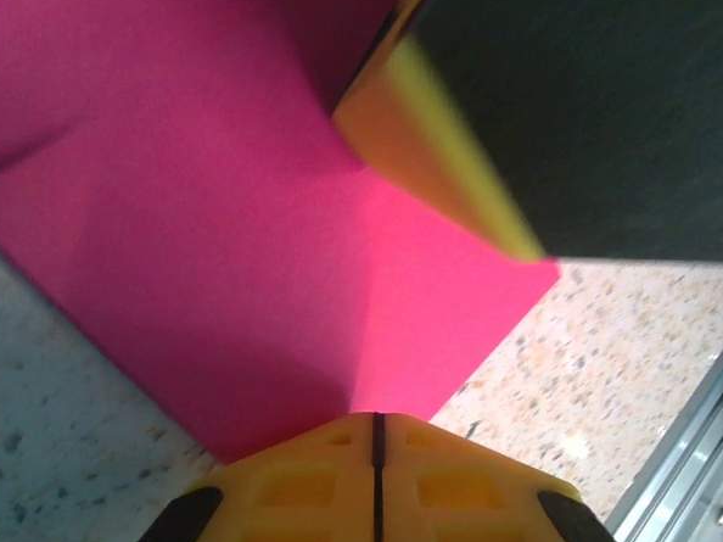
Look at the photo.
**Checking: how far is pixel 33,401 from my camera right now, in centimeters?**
Close to 7.0 centimeters.

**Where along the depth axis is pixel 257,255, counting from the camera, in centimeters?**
Roughly 8.3 centimeters.

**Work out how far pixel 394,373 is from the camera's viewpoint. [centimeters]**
Pixel 394,373 sits about 10.6 centimeters away.

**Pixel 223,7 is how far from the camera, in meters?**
0.071 meters.

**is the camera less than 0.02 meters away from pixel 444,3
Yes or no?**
No.

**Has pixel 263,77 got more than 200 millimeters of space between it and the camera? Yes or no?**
No.

